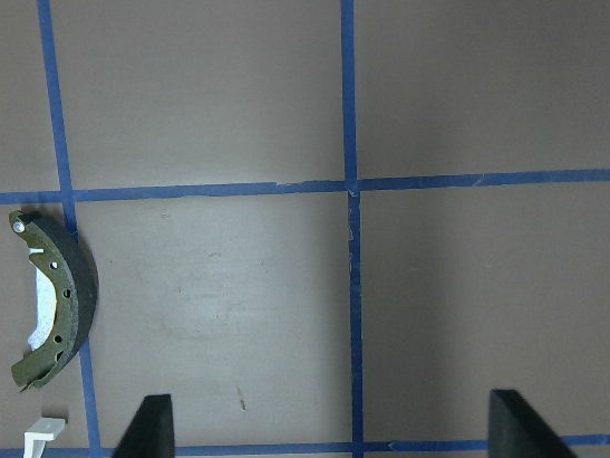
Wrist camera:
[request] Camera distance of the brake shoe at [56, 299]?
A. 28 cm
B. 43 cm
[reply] B.
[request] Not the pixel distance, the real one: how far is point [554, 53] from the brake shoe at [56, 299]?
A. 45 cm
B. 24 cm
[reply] A.
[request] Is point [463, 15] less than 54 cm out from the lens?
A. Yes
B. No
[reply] A.
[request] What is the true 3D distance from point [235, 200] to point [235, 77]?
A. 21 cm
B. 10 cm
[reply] B.
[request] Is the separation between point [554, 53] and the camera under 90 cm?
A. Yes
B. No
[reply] A.
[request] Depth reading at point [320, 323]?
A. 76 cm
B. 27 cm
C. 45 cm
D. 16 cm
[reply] C.
